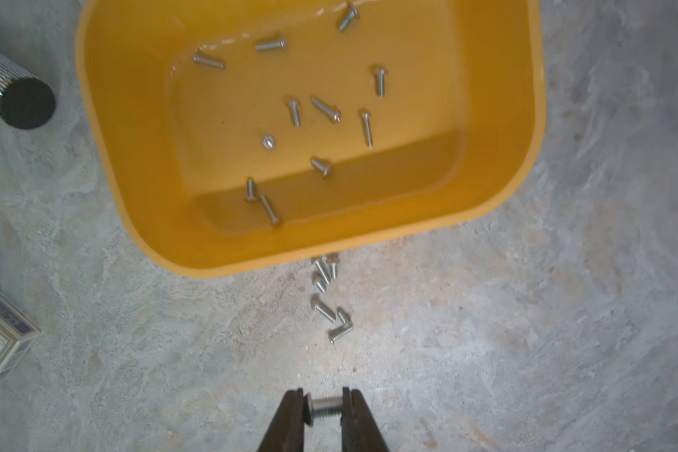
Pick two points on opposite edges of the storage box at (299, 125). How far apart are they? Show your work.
Actual span ≈ 24.4 cm
Endpoints: (91, 125), (545, 125)
Span in pixels = 545 - 91 = 454 px
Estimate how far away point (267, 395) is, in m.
0.249
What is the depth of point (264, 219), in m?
0.222
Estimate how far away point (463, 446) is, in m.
0.246
